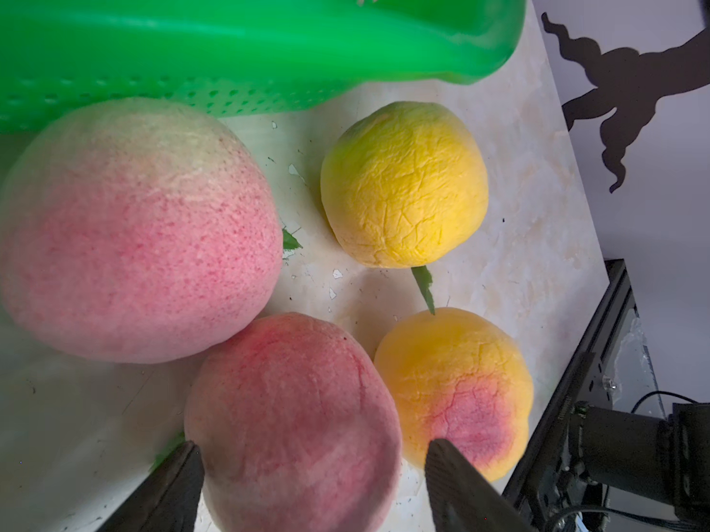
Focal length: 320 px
Input: how far to the larger pink peach near (138, 233) from the fingertips
Output: ~7.5 cm
Input: how far to the blushed yellow-orange peach near (449, 363) from the fingertips
Output: ~7.6 cm
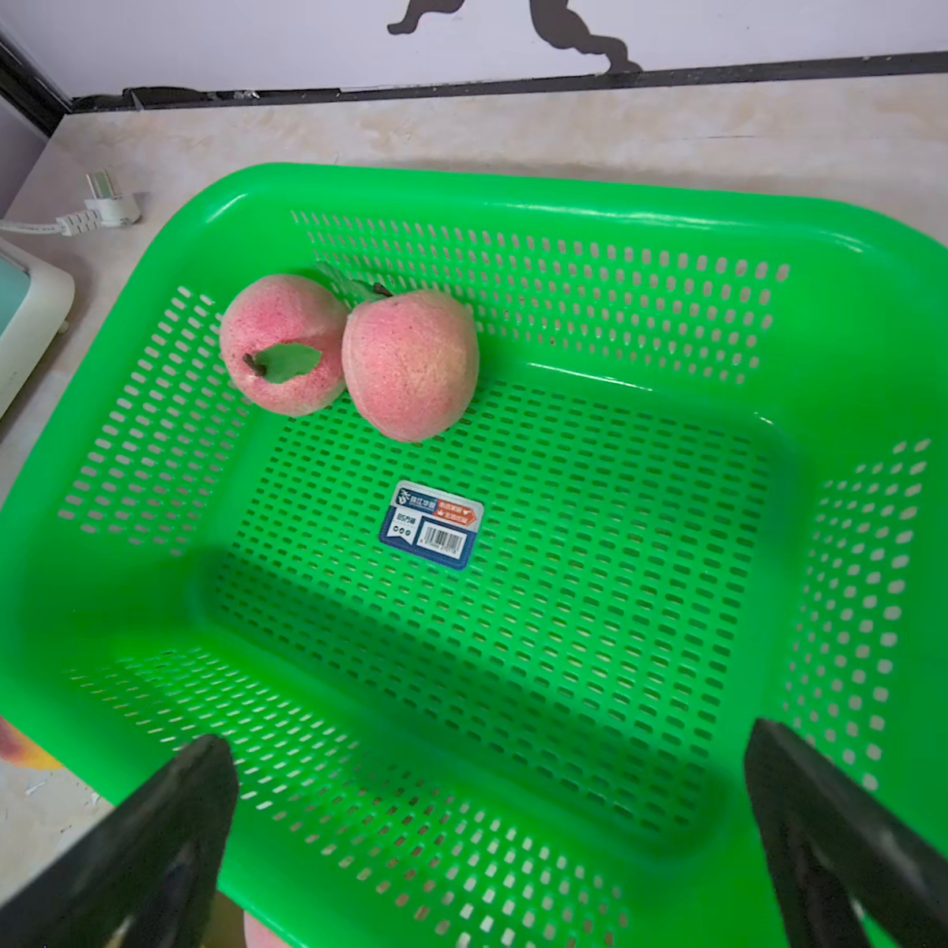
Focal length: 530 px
Input: how far to the green basket near (735, 445) from the fingertips
Output: ~21.6 cm
Input: how far to the peach near (408, 340) from the fingertips
Output: ~19.5 cm
